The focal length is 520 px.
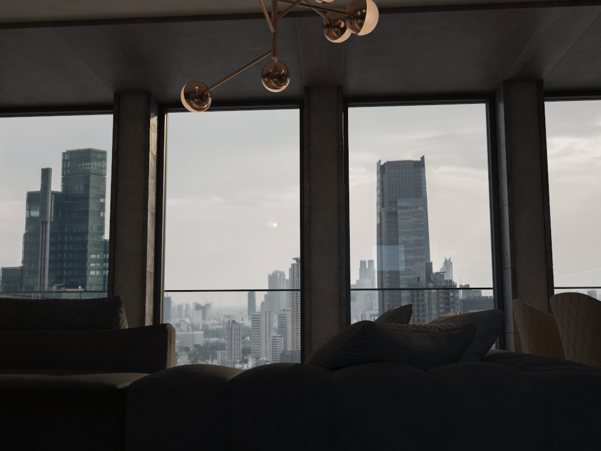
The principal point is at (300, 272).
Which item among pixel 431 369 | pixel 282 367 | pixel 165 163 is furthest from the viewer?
pixel 165 163

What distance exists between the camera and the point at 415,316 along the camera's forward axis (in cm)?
510

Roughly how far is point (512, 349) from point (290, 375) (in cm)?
424

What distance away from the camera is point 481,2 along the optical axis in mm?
3845

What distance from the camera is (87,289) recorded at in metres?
5.33

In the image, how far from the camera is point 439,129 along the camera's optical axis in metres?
5.27

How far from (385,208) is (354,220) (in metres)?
0.33

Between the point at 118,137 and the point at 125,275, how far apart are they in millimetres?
1398

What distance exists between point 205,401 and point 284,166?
4506 mm

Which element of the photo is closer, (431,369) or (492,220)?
(431,369)

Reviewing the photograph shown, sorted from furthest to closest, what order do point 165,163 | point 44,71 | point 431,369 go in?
point 165,163 > point 44,71 > point 431,369

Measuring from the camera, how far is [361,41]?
4.28 meters

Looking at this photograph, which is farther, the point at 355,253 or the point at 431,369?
the point at 355,253

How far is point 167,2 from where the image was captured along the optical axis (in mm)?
3830

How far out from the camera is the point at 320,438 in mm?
1006

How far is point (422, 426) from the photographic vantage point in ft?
3.26

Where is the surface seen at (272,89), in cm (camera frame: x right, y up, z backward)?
(-19, 120, -340)

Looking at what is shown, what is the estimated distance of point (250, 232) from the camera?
529cm

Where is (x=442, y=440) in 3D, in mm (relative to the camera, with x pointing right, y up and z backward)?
(274, -324, -1001)

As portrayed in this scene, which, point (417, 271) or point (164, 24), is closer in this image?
point (164, 24)

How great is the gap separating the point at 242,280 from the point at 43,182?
7.80 feet

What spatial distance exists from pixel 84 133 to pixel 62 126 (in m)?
0.26

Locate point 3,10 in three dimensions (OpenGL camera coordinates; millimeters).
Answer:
(-2245, 1984, -3915)
